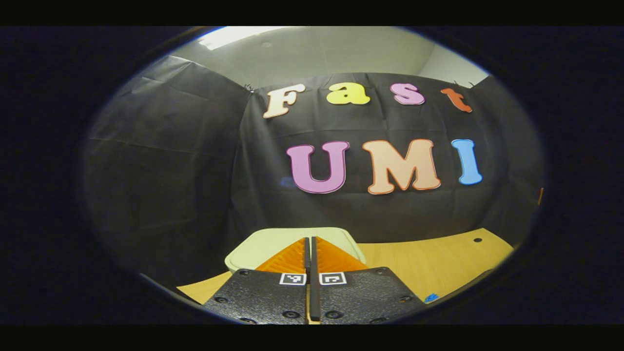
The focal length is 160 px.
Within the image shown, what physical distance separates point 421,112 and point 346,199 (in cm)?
65.1

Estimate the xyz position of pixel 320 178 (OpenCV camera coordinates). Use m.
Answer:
(0.039, 0.008, 0.735)

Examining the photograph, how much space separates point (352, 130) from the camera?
685mm

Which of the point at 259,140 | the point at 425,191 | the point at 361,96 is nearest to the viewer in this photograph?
the point at 425,191

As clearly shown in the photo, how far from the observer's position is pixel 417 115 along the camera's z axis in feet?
1.917

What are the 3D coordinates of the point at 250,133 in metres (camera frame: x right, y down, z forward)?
(-0.396, -0.321, 0.894)

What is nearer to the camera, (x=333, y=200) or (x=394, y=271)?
(x=394, y=271)

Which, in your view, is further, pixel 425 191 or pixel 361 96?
pixel 361 96

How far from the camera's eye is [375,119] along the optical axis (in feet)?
2.166

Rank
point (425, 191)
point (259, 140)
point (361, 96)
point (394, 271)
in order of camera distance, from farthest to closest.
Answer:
point (259, 140), point (361, 96), point (425, 191), point (394, 271)

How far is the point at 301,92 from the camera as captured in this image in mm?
840

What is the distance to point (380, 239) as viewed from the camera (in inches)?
25.84

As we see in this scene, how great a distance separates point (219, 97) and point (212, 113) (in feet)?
0.510

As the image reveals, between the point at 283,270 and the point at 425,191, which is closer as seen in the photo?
the point at 283,270

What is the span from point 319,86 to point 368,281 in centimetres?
104.2

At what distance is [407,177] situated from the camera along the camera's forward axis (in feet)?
1.905

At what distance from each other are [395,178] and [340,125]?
384mm

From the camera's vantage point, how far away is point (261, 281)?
6.1cm

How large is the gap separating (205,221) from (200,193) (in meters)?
0.169

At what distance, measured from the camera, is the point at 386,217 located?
633 millimetres

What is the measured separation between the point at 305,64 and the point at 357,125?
0.943 m

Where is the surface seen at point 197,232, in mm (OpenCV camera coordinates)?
(-572, 315, 562)

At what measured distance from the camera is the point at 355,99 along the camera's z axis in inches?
28.25
